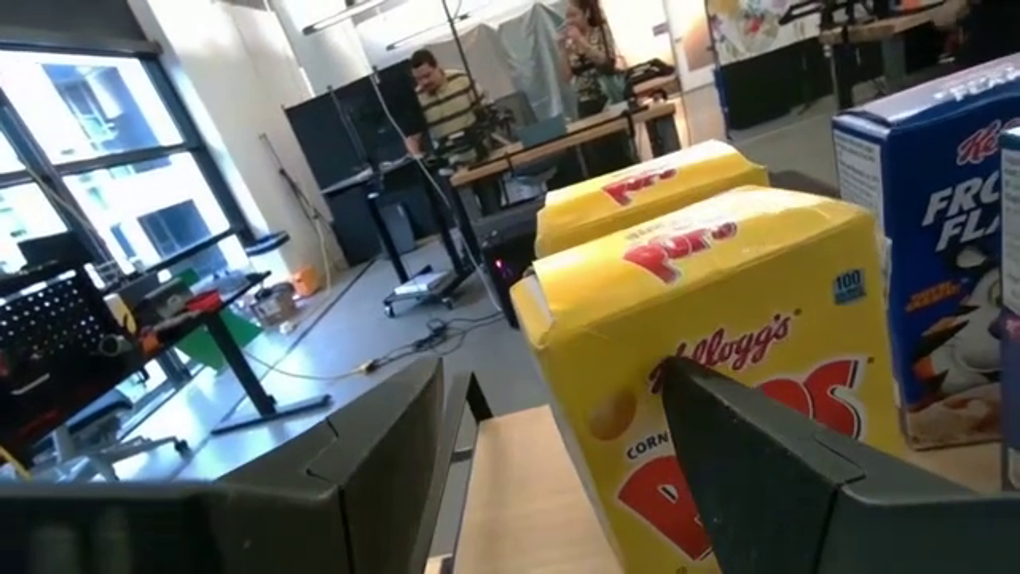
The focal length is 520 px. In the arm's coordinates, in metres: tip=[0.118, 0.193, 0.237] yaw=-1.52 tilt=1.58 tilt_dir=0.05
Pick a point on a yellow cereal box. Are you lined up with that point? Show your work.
Yellow cereal box: pixel (735, 286)
Spot straight below the gripper: (561, 381)
Error right in the picture ≈ 0.040 m
Error up in the picture ≈ 0.002 m
Picture right, in the arm's axes = (cos(yaw), sin(yaw)) = (cos(-1.52), sin(-1.52)) = (0.051, -0.999)
Picture up, in the arm's axes = (-sin(yaw), cos(yaw)) = (0.999, 0.051)
Move = error right · picture right + error up · picture up = 0.040 · (0.051, -0.999) + 0.002 · (0.999, 0.051) = (0.004, -0.040) m
Target = tip + move = (0.118, 0.193) + (0.004, -0.040) = (0.122, 0.153) m
Distance to move = √(0.004² + (-0.040)²) = 0.040 m
Lined up (within 0.02 m)? 0.040 ≥ 0.02, so no
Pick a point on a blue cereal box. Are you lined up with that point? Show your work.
Blue cereal box: pixel (915, 141)
Spot straight below the gripper: (561, 381)
Error right in the picture ≈ 0.115 m
Error up in the picture ≈ 0.057 m
Picture right, in the arm's axes = (cos(yaw), sin(yaw)) = (cos(-1.52), sin(-1.52)) = (0.051, -0.999)
Picture up, in the arm's axes = (-sin(yaw), cos(yaw)) = (0.999, 0.051)
Move = error right · picture right + error up · picture up = 0.115 · (0.051, -0.999) + 0.057 · (0.999, 0.051) = (0.063, -0.112) m
Target = tip + move = (0.118, 0.193) + (0.063, -0.112) = (0.181, 0.081) m
Distance to move = √(0.063² + (-0.112)²) = 0.129 m
Lined up (within 0.02 m)? 0.129 ≥ 0.02, so no
